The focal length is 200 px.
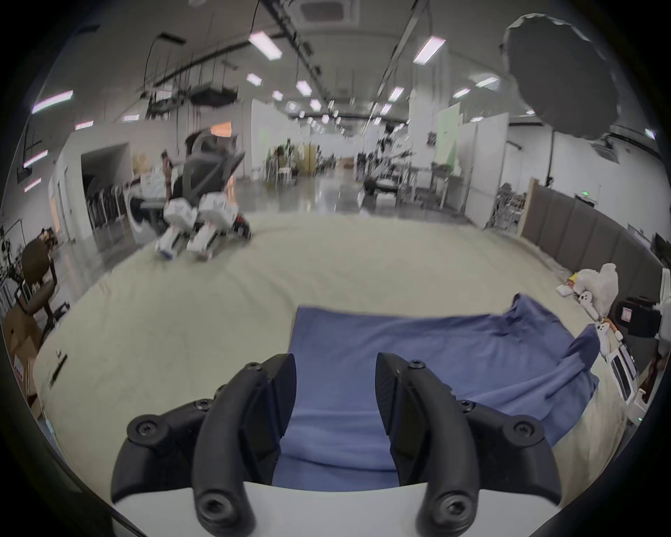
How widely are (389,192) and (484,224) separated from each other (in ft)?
6.159

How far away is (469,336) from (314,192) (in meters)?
4.271

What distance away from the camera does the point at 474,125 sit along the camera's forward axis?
7.176ft

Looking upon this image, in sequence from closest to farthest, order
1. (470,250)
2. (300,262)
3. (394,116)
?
1. (300,262)
2. (470,250)
3. (394,116)

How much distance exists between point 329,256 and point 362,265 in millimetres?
102

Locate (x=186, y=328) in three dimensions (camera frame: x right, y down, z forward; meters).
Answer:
(-0.287, 0.113, 0.299)

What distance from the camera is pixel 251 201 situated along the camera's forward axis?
3.604 meters

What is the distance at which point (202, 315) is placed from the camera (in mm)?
333

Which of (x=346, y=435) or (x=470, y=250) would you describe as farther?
(x=470, y=250)

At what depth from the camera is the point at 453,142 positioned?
105.31 inches

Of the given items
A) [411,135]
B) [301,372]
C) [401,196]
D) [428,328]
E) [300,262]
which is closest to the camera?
[301,372]

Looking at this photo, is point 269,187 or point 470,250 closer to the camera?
point 470,250

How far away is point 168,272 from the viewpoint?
1.490ft

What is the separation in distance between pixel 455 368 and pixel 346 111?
7.731 meters

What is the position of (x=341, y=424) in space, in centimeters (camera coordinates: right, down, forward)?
(0.7, 18.7, 19.1)

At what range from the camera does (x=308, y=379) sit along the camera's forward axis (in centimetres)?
24.5

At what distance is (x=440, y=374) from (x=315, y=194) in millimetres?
4163

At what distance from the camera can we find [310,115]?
18.305ft

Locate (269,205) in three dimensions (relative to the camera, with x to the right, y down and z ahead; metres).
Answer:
(-1.176, -1.127, 3.257)

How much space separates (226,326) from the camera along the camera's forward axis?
31.8 centimetres

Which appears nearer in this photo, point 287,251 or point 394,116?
point 287,251

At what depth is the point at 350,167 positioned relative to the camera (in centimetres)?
612.3

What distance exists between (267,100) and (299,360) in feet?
25.399
